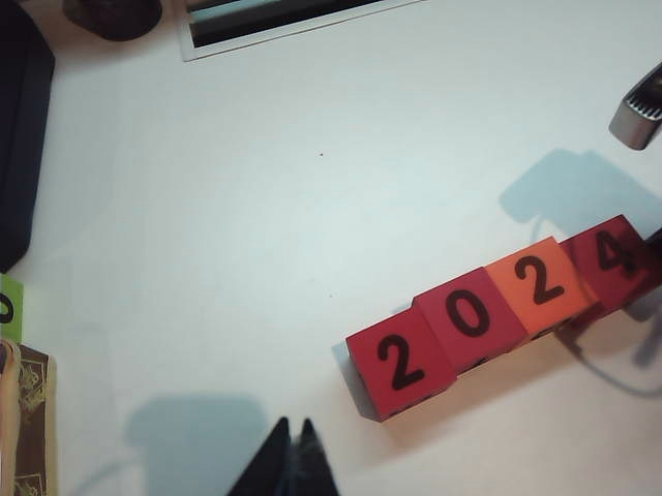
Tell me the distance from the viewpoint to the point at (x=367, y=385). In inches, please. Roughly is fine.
11 in.
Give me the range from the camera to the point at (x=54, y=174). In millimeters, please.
421 mm.
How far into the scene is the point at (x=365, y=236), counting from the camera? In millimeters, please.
376 mm.
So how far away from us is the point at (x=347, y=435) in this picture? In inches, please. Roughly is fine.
12 in.
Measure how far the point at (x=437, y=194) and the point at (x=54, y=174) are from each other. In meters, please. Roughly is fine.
0.34 m.
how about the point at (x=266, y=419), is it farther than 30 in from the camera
No.
